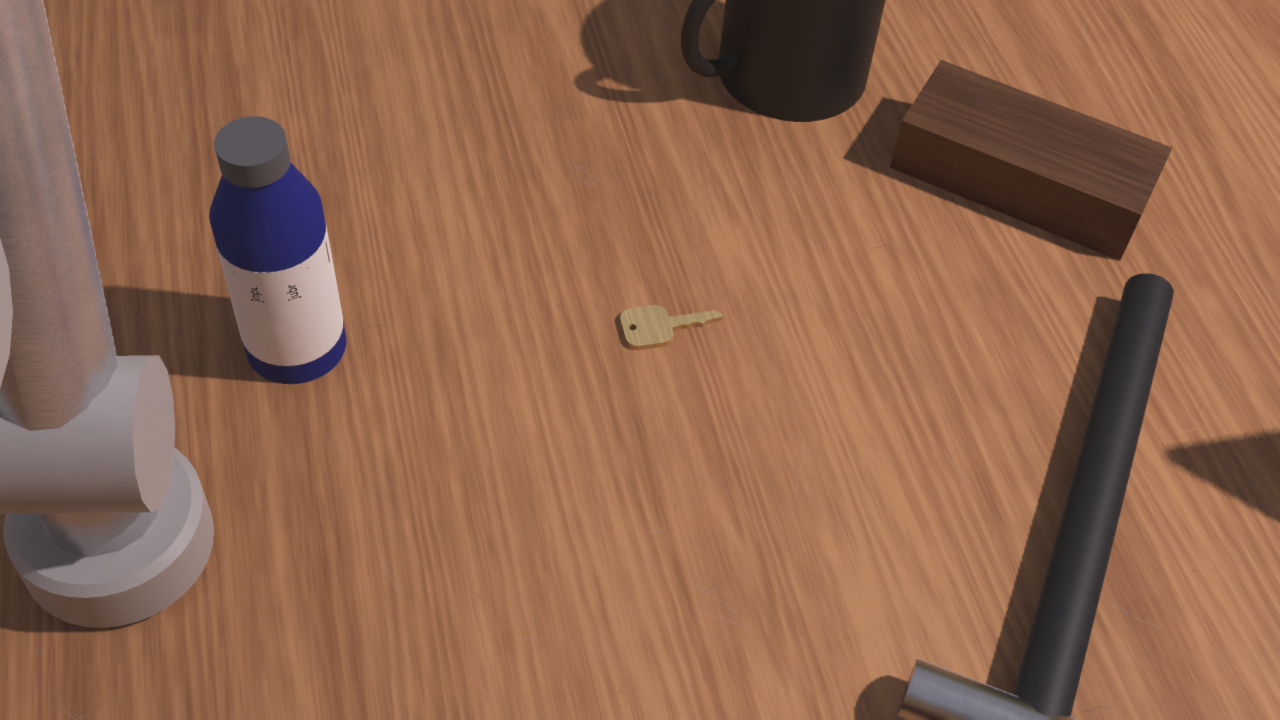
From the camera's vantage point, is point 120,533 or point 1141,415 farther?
point 1141,415

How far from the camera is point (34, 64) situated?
1.592ft

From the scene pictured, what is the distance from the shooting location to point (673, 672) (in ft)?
2.074

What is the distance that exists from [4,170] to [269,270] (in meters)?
0.165

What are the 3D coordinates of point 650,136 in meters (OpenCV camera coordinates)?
(0.006, -0.128, 0.833)

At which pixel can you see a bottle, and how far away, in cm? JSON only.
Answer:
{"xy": [275, 255], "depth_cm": 64.2}

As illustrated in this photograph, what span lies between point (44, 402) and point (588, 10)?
1.515ft

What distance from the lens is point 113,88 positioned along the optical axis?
2.741ft

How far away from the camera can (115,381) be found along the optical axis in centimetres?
56.3

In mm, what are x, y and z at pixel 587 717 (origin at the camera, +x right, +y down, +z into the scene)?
(-22, 151, 618)

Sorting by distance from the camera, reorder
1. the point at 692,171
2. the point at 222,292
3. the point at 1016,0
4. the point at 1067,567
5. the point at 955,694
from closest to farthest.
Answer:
the point at 955,694 → the point at 1067,567 → the point at 222,292 → the point at 692,171 → the point at 1016,0

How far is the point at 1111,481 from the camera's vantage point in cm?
67.3

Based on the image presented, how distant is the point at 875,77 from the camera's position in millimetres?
873

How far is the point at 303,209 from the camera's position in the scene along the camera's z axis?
64.1 cm

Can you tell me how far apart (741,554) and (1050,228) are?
0.898 feet

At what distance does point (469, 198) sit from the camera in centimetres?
79.7

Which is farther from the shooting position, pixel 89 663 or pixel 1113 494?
pixel 1113 494

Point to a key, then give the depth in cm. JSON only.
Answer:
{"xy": [658, 325], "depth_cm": 74.4}

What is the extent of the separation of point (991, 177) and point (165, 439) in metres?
0.452
